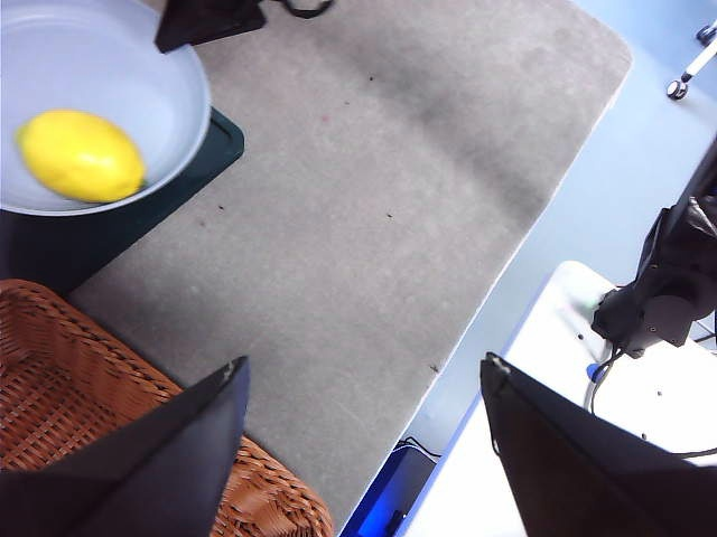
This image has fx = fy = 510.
Measure the straight-line distance from the lemon near (82, 154) to the basket near (78, 392). [cm] No need to be exact. Answer: 17 cm
Determine the distance from the plate near (102, 67) to the spot at (495, 35). [cm] No need to be exact. Answer: 51 cm
What distance is the plate near (102, 67) from the camera at, in cm? No need to be exact. Answer: 41 cm
Work out how far the basket near (78, 392) is from the camera's viewpoint. [cm] No need to be exact. Answer: 38 cm
How far from the spot at (224, 294) is the spot at (560, 303), in cm? No need to be exact. Answer: 33 cm
Judging from the image, how far is the spot at (29, 369) from the spot at (679, 49), in cm? No need to be exact. Answer: 273 cm
Please compare the spot at (683, 88) and the lemon near (82, 154) and say which is nearer to the camera. Answer: the lemon near (82, 154)
